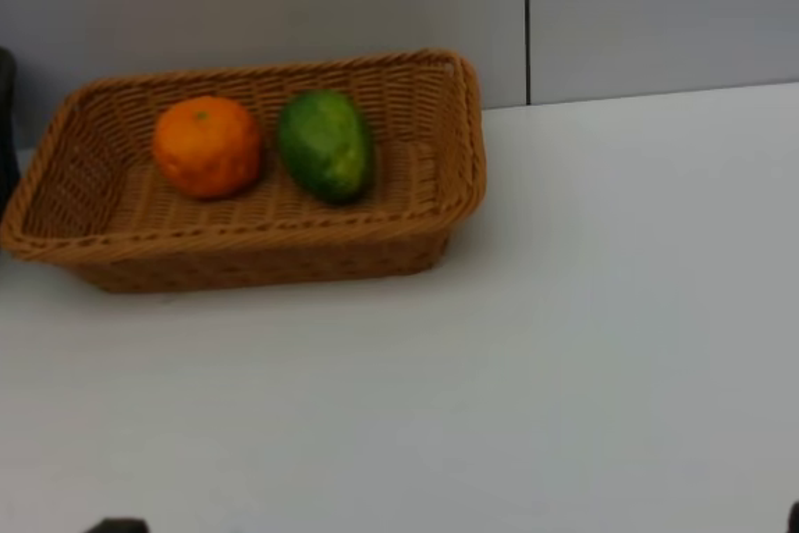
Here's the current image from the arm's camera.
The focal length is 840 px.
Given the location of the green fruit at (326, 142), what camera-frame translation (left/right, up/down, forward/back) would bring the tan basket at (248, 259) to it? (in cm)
3.9 centimeters right, then 8.3 centimeters up, then 5.5 centimeters forward
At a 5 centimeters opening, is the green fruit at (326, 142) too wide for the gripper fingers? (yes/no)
yes
